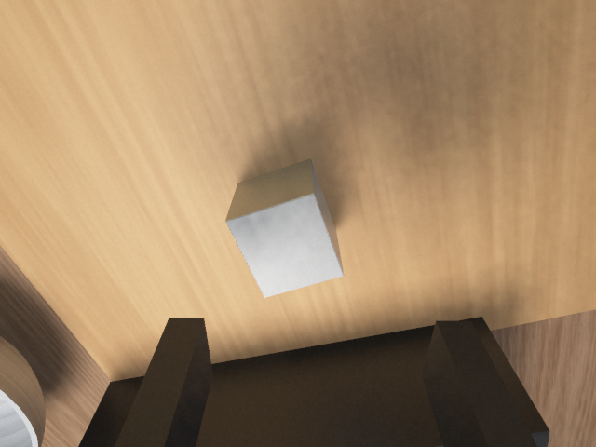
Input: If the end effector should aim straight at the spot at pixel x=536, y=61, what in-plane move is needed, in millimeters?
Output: That's 84 millimetres right and 68 millimetres up.
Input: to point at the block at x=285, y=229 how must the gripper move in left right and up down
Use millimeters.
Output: Go 11 millimetres left and 15 millimetres up.
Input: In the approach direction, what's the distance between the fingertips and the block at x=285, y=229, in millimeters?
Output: Close to 41 millimetres.
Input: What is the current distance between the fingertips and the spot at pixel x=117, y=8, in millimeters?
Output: Looks like 135 millimetres.
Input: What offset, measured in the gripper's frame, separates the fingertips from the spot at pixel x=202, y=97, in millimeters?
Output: Move the gripper 45 millimetres left, 55 millimetres up and 76 millimetres forward.
